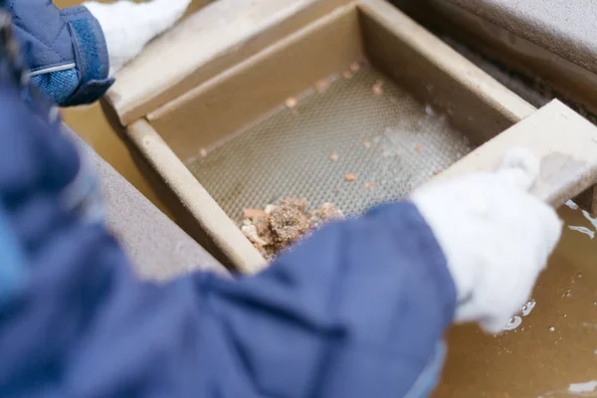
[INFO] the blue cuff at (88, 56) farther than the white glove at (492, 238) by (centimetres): 21
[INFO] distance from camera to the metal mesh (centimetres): 89
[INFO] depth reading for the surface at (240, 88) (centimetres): 87
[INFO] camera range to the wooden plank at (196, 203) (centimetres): 75
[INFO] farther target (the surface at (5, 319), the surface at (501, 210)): surface at (501, 210)
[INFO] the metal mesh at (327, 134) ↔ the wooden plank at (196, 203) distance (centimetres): 20
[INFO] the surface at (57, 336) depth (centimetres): 46
